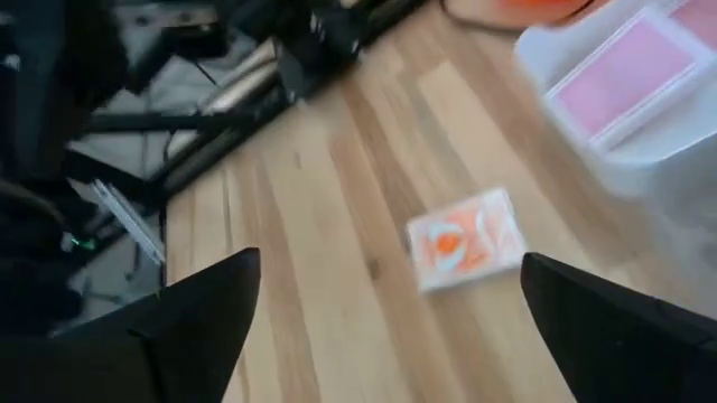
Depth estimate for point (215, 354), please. 0.081 metres
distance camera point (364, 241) 0.385 metres
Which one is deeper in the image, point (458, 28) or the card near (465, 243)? point (458, 28)
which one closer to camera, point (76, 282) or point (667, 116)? point (667, 116)
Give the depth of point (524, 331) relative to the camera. 0.277 metres
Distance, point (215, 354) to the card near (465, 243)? 0.257 metres
